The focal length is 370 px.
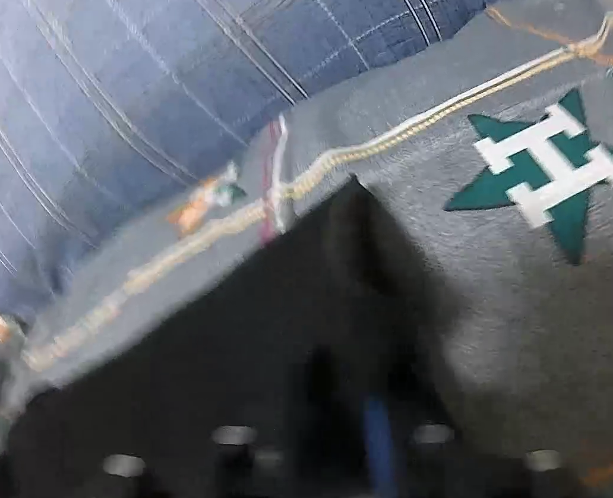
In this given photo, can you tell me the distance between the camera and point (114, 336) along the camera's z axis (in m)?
0.27

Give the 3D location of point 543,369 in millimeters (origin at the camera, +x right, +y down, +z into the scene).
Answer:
(81, 40, 101)

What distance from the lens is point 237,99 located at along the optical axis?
0.35m

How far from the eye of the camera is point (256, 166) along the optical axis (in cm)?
30.6

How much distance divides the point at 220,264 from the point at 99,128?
25.6 centimetres

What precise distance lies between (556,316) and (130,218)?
0.44m

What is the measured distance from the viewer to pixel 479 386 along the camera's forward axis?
112 millimetres

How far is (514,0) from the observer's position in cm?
26.8

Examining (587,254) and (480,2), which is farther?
(480,2)

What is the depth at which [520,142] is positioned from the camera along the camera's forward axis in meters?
0.16

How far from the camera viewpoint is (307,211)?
21.1 cm

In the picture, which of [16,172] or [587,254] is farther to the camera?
[16,172]

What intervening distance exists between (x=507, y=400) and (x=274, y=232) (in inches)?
6.34

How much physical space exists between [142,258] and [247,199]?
5.07 inches

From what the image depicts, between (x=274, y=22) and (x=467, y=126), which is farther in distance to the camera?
(x=274, y=22)

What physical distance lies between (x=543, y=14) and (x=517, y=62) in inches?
4.09

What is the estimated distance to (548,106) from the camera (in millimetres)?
162

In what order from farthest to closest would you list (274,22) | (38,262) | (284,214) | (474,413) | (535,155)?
1. (38,262)
2. (274,22)
3. (284,214)
4. (535,155)
5. (474,413)

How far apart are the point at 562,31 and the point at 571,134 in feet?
0.46

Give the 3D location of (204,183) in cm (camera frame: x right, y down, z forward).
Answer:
(-10.1, -6.5, 35.1)

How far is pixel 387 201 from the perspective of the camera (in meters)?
0.19

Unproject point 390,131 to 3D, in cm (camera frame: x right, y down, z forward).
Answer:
(5.5, -7.8, 22.9)

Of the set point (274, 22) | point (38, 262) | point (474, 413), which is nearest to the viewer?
point (474, 413)
